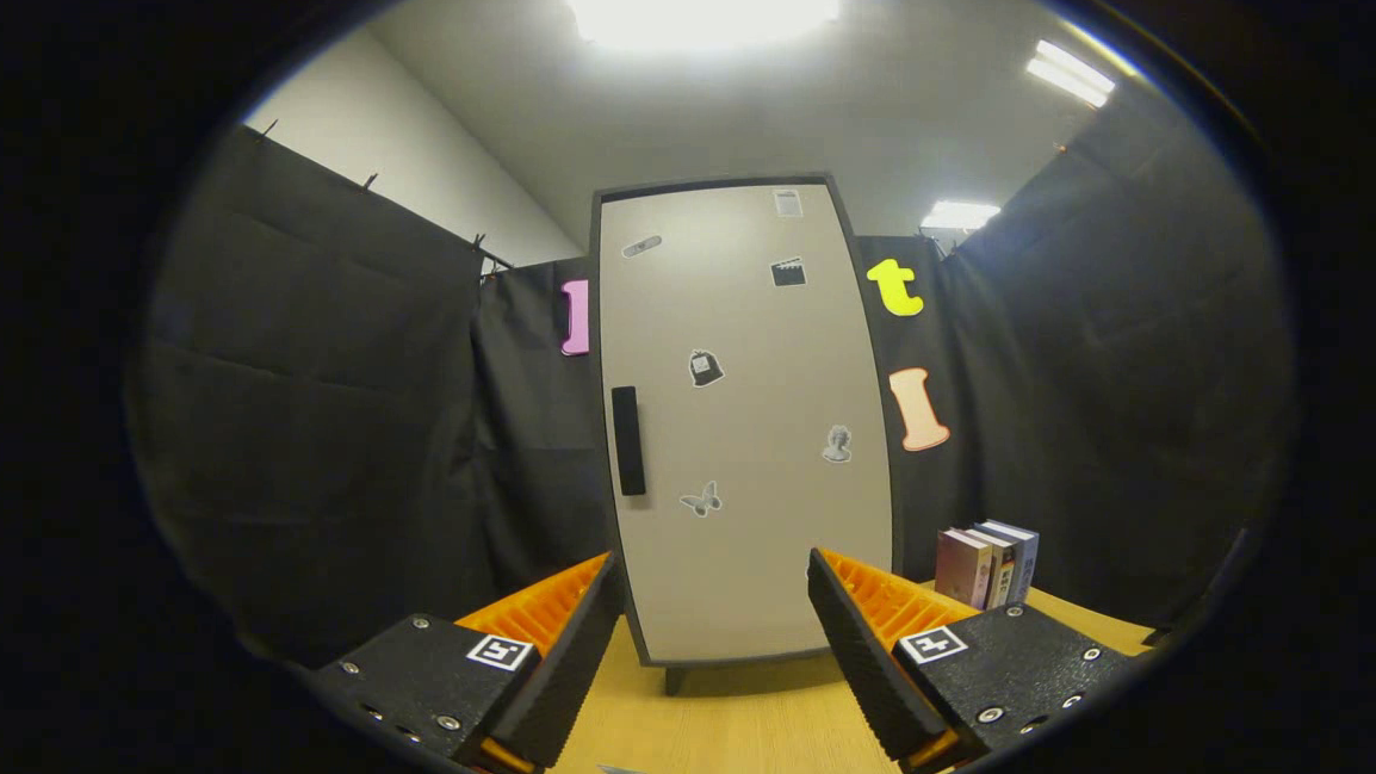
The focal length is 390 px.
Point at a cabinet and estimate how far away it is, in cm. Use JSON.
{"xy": [739, 423], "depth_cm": 47.5}
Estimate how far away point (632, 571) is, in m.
0.451
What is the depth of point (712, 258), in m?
0.503
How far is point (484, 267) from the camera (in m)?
1.415
